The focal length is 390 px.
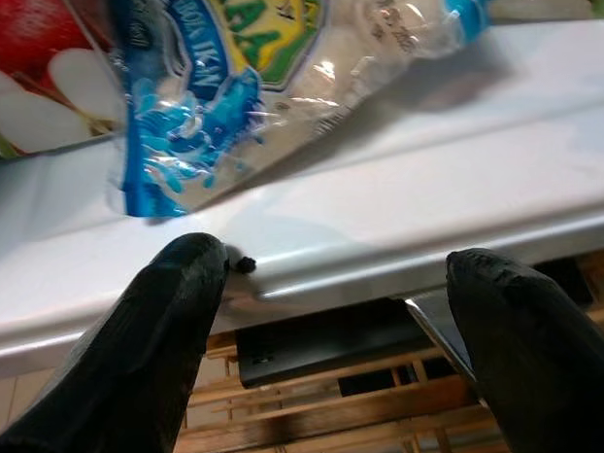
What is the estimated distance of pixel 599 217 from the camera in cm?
10.7

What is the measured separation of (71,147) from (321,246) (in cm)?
10.2

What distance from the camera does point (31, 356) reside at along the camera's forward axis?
11.9cm

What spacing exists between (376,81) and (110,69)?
8.0 centimetres

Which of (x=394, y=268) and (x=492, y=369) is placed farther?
(x=394, y=268)

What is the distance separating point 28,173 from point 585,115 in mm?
186

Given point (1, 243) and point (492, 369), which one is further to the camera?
point (1, 243)

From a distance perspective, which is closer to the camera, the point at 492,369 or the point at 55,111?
the point at 492,369

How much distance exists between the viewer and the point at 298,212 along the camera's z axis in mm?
118

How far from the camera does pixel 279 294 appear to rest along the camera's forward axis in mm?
114

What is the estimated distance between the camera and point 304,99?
0.11 metres

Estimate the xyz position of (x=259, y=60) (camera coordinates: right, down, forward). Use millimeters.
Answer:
(-12, -48, 112)

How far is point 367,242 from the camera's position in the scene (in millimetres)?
111

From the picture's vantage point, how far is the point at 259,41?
0.11m

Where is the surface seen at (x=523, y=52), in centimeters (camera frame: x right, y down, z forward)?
(7.7, -6.0, 13.4)

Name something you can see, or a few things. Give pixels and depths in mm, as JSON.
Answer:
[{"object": "fridge floor", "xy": [401, 197], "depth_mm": 116}]

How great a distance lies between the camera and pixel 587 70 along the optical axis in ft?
0.41

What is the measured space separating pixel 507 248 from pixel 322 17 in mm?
83
